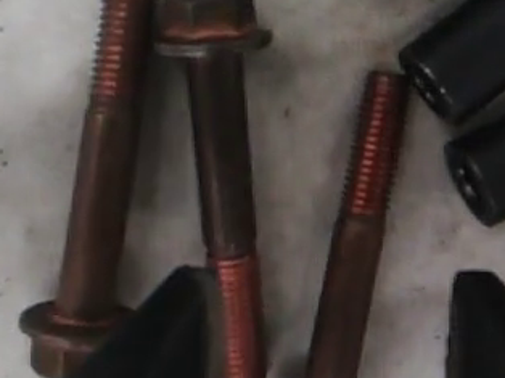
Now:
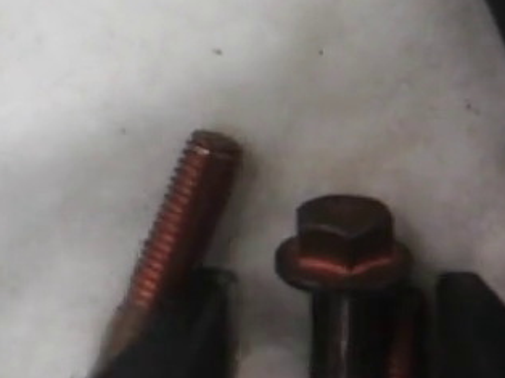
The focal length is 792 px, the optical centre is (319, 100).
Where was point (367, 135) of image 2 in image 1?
out of view
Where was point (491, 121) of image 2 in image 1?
out of view
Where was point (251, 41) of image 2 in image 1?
out of view
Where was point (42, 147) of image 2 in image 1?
out of view
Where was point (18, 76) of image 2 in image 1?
out of view
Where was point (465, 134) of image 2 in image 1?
out of view
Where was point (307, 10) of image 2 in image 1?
out of view
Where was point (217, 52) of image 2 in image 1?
out of view
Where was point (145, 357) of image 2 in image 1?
on the gripper
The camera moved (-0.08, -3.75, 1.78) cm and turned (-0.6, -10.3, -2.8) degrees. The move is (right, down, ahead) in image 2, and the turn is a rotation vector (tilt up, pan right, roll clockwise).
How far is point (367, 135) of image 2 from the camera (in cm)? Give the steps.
In image 1: out of view, so can't triangulate
Depth by eye ≈ 12.4 cm
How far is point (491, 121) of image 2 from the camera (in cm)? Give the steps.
In image 1: out of view, so can't triangulate
Depth by eye ≈ 12.4 cm
